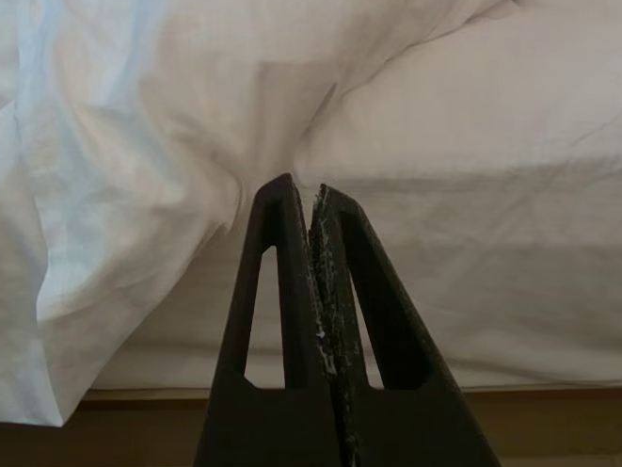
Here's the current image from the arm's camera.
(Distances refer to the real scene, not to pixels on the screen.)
Q1. How distant is point [580, 64] from point [39, 39]? Use a full sentence.
A1. The distance from point [39, 39] to point [580, 64] is 14.5 inches.

Q2. How far is point [589, 323] away from point [620, 137]? Use a full sentence.
A2. The straight-line distance between point [589, 323] and point [620, 137] is 5.9 inches.

Q3. Please compare point [529, 125] and point [135, 51] and say which is nearer to the camera. Use a full sentence.
A3. Measured from the camera, the closer of point [529, 125] and point [135, 51] is point [135, 51].

Q4. Are the camera and point [620, 137] more than 40 inches apart?
A4. no

